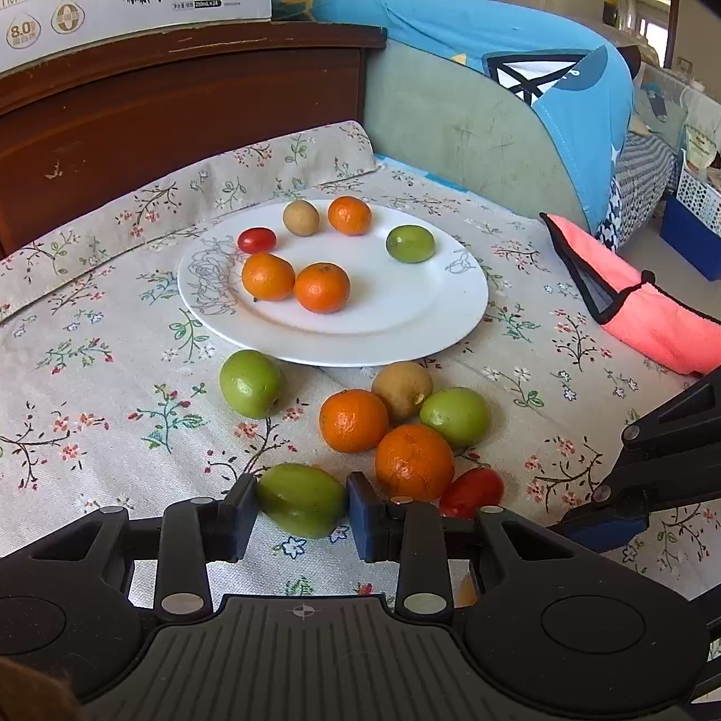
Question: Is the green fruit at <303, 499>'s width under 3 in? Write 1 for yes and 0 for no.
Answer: 1

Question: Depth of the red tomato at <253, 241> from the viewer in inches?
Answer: 10.8

